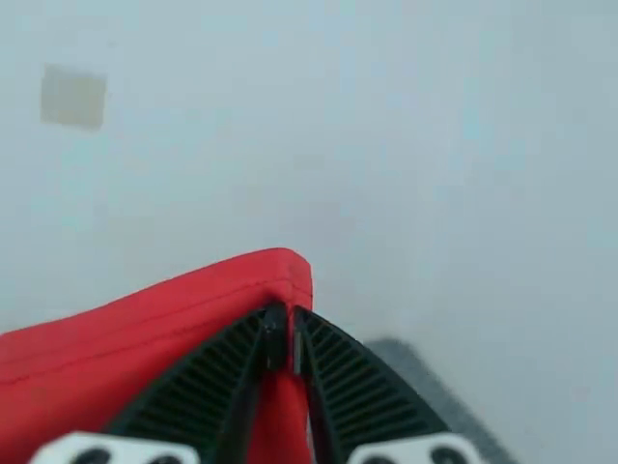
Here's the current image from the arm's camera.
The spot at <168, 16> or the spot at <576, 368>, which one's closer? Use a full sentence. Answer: For the spot at <576, 368> versus the spot at <168, 16>, closer to the camera is the spot at <168, 16>.
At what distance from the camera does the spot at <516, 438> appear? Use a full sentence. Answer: Measured from the camera, the spot at <516, 438> is 57.8 cm away.
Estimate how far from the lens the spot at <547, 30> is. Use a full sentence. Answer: Measured from the camera, the spot at <547, 30> is 50.5 cm away.
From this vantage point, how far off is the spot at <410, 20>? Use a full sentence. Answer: From the viewpoint of this photo, the spot at <410, 20> is 51.1 cm away.
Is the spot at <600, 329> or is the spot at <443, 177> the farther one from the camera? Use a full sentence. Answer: Comparing the spot at <443, 177> and the spot at <600, 329>, the more distant object is the spot at <443, 177>.
